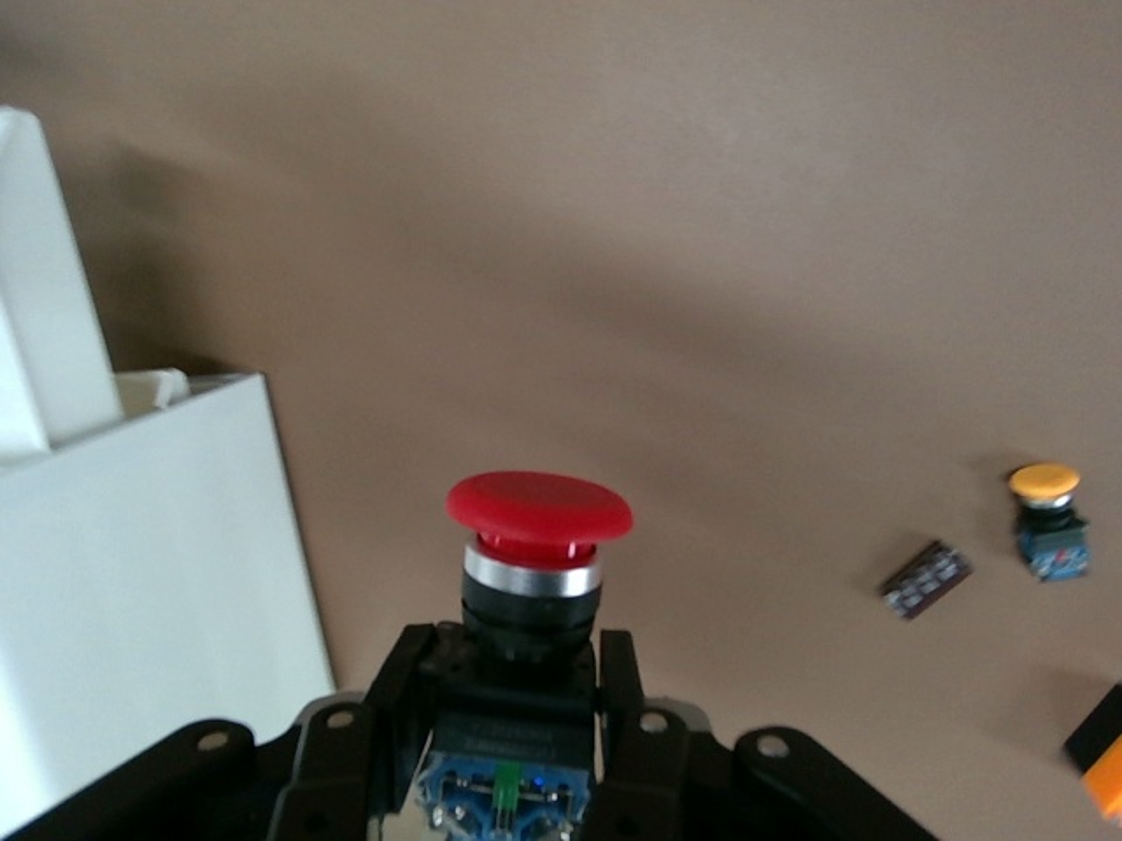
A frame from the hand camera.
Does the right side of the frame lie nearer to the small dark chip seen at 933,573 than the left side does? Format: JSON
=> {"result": "yes"}
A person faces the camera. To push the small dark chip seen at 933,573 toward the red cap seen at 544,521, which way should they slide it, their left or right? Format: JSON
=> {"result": "right"}
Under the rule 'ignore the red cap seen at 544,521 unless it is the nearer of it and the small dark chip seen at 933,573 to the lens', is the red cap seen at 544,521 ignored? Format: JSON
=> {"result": "no"}
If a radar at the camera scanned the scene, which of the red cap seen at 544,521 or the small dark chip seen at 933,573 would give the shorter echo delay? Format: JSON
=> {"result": "the red cap"}
